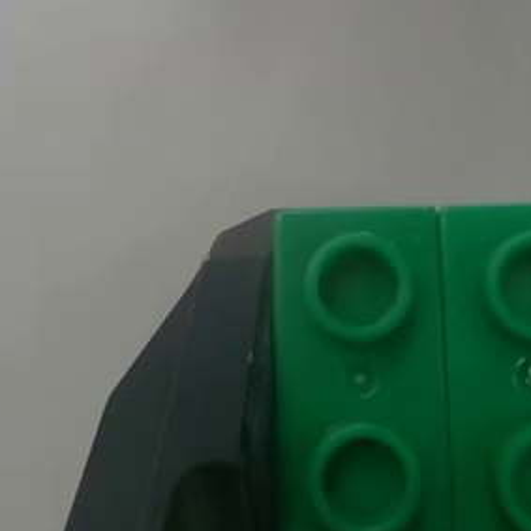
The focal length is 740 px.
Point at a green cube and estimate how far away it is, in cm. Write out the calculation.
Pixel: (357, 321)
Opposite edges: (276, 389), (443, 383)
Apparent span = sqrt((443 - 276)^2 + (389 - 383)^2) = 167 px
Physical span: about 1.6 cm
Depth = focal length * physical span / apparent span = 740 * 1.6 / 167 = 7.1 cm
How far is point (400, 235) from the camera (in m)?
0.074
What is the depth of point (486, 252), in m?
0.072
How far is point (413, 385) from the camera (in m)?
0.069
